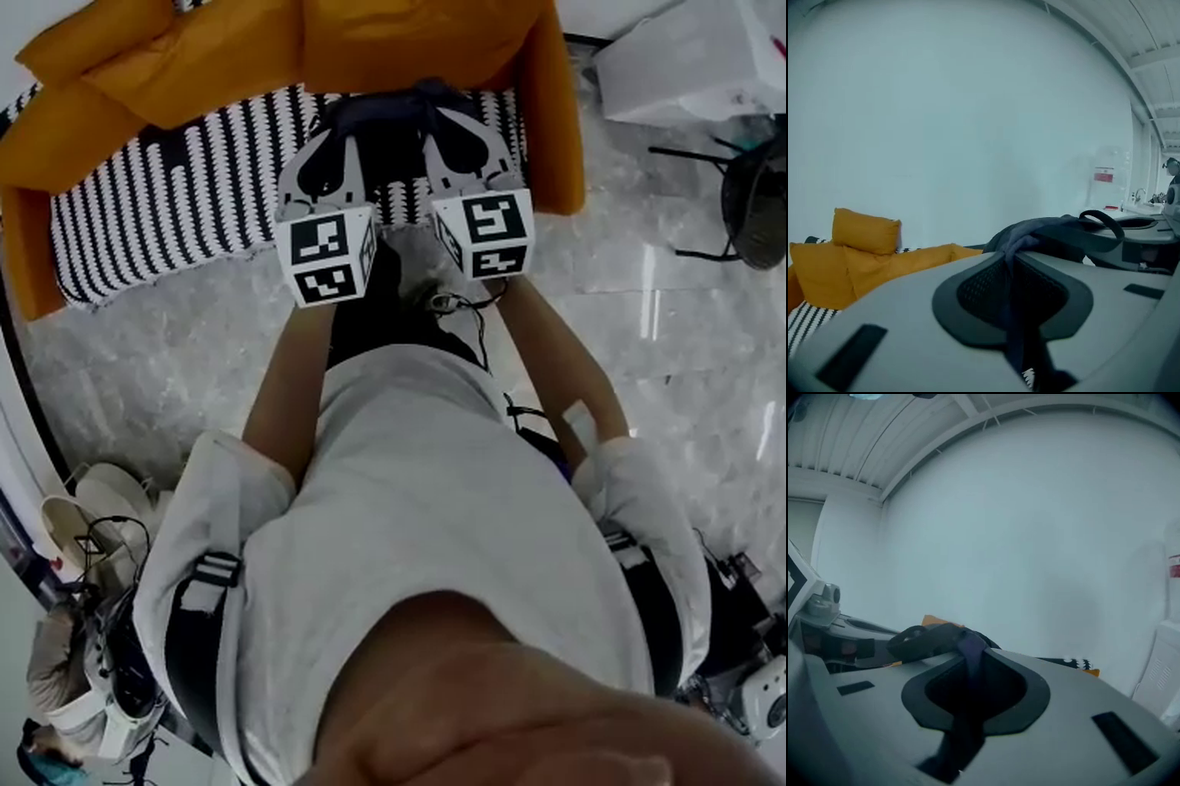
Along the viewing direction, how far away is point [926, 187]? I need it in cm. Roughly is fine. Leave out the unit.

61

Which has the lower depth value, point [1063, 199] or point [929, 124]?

point [929, 124]

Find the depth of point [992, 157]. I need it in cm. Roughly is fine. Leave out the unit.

64

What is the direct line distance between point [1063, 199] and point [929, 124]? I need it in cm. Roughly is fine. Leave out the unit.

92

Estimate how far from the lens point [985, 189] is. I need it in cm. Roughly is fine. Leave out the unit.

66

